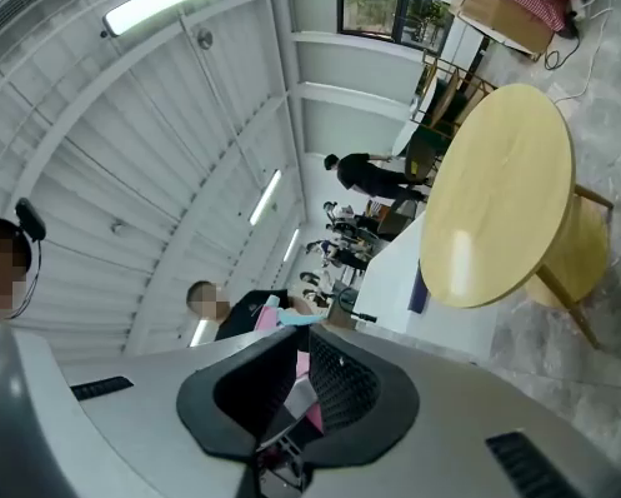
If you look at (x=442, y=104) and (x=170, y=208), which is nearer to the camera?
(x=442, y=104)

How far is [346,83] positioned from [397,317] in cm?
318.3

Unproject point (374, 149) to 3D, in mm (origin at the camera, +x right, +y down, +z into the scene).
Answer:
(1244, -1874, 3244)

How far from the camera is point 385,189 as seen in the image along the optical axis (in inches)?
90.98

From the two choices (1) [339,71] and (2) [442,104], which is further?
(1) [339,71]

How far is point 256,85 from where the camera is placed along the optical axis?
203.9 cm

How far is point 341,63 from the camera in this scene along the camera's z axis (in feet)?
6.51

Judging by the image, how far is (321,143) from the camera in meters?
3.60

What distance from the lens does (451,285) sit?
38.9 centimetres

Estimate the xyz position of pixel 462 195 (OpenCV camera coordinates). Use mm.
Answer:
(417, -136, 428)

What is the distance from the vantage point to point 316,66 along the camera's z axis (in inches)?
84.59

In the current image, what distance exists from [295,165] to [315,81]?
73.22 inches

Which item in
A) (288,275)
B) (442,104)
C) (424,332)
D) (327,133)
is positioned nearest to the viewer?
(424,332)

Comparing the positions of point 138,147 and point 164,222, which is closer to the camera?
point 138,147

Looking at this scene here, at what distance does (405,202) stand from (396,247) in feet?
2.21

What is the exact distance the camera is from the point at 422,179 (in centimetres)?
176.3

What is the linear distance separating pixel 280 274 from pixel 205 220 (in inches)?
88.94

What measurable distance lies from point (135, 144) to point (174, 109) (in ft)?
1.64

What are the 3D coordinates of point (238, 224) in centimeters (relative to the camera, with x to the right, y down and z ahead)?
(-124.7, -41.2, 308.1)

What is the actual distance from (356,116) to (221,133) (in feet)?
7.32

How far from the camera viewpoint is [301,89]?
2480mm

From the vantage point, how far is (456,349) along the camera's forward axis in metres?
0.71

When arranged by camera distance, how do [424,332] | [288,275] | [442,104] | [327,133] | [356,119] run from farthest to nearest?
[288,275]
[327,133]
[356,119]
[442,104]
[424,332]
